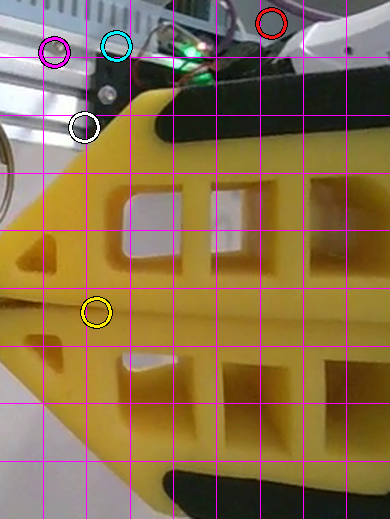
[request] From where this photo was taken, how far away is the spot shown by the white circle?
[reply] 504 millimeters.
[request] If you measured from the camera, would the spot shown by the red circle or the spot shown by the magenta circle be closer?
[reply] The spot shown by the magenta circle is the nearer one.
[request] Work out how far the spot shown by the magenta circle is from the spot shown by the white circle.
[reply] ~59 millimeters
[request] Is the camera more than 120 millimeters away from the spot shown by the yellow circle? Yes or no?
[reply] no
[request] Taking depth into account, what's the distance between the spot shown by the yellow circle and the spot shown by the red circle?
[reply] It comes to 581 millimeters.
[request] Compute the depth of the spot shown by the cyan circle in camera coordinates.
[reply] It's about 518 millimeters away.
